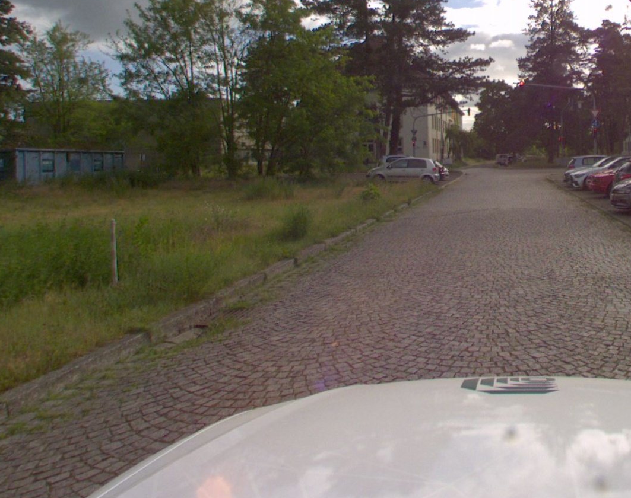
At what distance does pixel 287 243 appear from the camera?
10.3 m

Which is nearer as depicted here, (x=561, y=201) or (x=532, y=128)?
(x=561, y=201)

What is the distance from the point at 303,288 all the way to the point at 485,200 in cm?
1269

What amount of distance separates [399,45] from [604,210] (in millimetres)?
32960

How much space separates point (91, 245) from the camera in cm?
796

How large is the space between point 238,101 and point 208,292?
71.3 ft

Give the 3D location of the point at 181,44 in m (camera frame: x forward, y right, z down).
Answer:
(30.40, -6.17, -9.92)

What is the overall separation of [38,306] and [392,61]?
46294 millimetres

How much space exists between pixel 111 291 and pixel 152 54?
958 inches

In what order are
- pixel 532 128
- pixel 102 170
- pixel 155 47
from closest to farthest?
pixel 155 47, pixel 102 170, pixel 532 128

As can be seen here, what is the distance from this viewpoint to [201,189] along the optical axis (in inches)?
1035

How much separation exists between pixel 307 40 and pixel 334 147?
5.56m

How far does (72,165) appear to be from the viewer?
28.3 m

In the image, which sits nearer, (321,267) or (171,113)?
(321,267)

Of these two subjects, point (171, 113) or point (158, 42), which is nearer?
point (171, 113)

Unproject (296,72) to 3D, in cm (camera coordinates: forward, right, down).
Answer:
(2643, -76, -776)

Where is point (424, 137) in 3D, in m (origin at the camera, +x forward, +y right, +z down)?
(76.67, 14.53, -14.61)

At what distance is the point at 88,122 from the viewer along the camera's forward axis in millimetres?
63262

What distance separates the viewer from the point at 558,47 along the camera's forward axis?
6072 cm

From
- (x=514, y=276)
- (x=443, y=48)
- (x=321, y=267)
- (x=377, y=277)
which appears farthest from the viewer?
(x=443, y=48)

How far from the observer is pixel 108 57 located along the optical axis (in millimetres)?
31474

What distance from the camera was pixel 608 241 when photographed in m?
9.29

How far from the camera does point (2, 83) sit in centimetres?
6815
